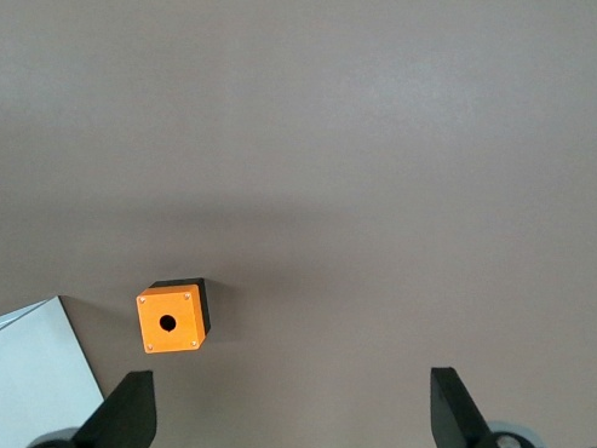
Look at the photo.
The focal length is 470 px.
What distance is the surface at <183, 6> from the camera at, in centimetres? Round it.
Maybe 60 centimetres.
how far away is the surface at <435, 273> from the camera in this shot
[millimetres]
Depth: 641 millimetres.
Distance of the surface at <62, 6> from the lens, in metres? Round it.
I'd estimate 0.61 metres.
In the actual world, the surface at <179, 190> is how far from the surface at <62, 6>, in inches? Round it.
It's about 11 inches.
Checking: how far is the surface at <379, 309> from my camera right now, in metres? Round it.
Looks like 0.66 metres.
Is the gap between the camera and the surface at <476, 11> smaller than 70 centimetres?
Yes.
